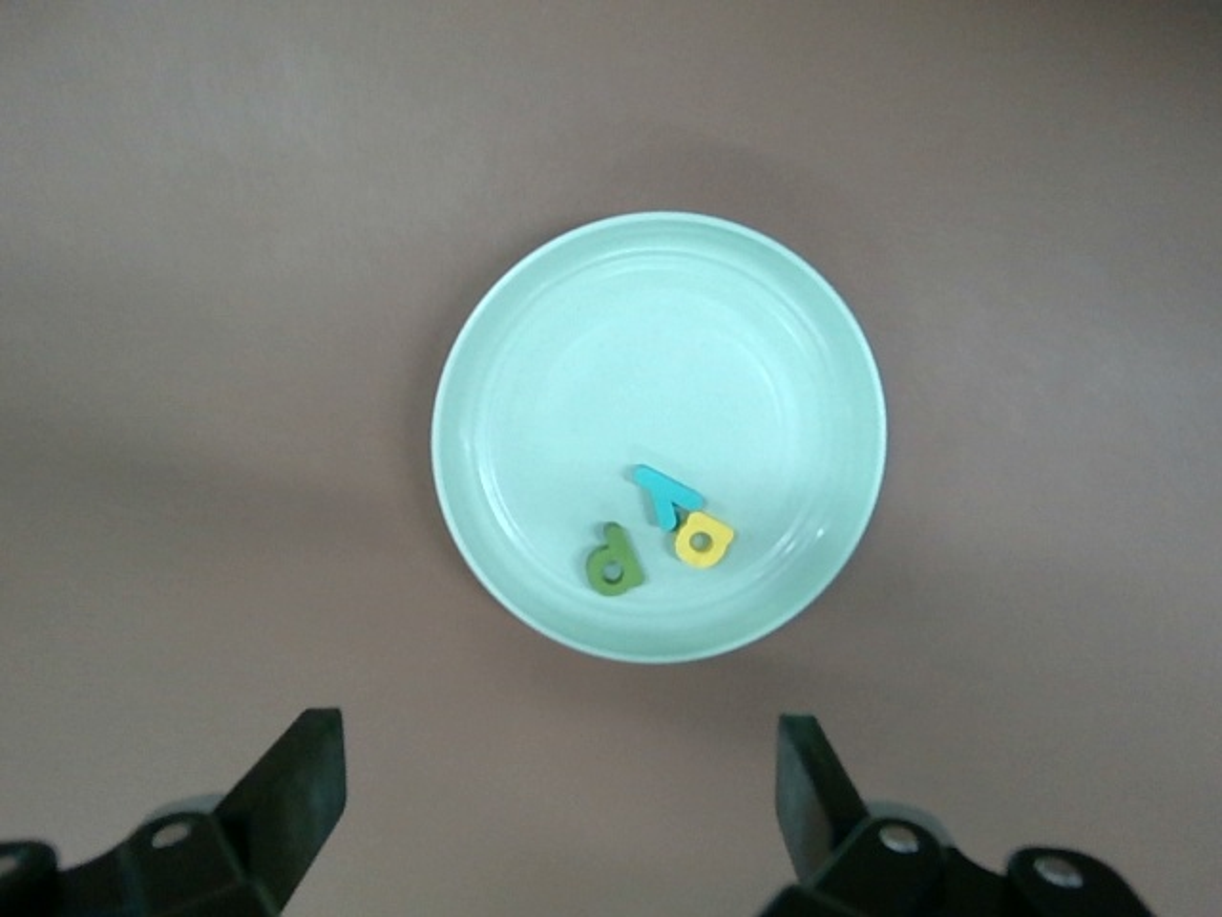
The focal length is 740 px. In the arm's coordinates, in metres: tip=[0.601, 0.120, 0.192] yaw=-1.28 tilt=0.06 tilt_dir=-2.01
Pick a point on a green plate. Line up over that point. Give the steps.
Green plate: at (575, 308)
Going straight down, the gripper lands at: (570, 527)
Offset right in the image ~ 0.004 m
Offset up in the image ~ 0.101 m
Image right, in the arm's axes = (cos(yaw), sin(yaw)) = (cos(-1.28), sin(-1.28)) = (0.287, -0.958)
Image up, in the arm's axes = (-sin(yaw), cos(yaw)) = (0.958, 0.287)
Move = offset right * image right + offset up * image up = 0.004 * (0.287, -0.958) + 0.101 * (0.958, 0.287) = (0.098, 0.025) m
Goal = tip + move = (0.601, 0.120) + (0.098, 0.025) = (0.699, 0.145) m
Distance to move = sqrt(0.098**2 + 0.025**2) = 0.101 m
Lined up to begin with (within 0.02 m)? 0.101 >= 0.02, so no
